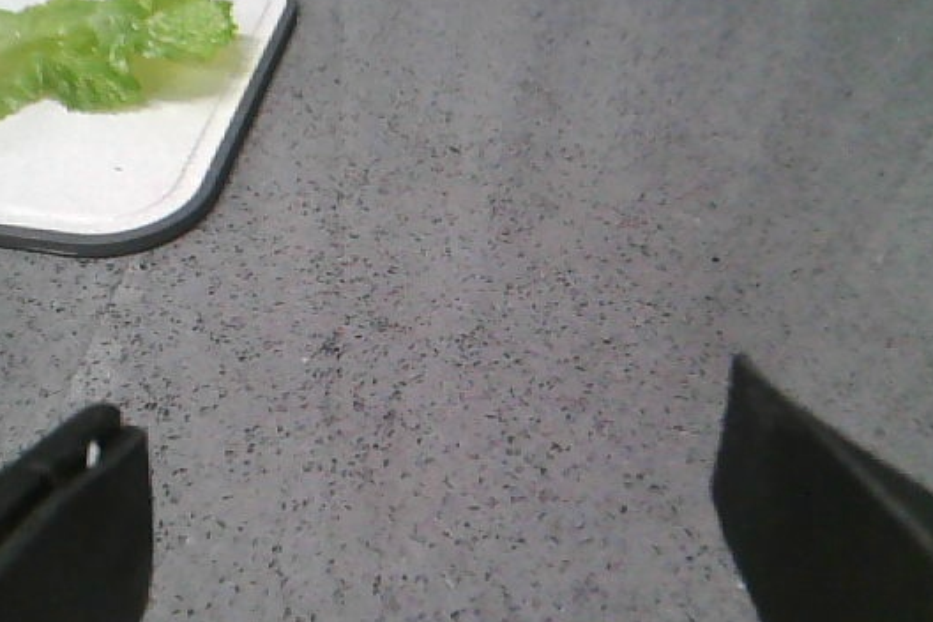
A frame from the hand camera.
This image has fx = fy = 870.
To keep the lettuce @ <76, 52> in the shot while discarding one half, left or right, which half goes?
right
Would a gripper nudging the lettuce @ <76, 52> straight to the image's vertical midline push it left or right?
right
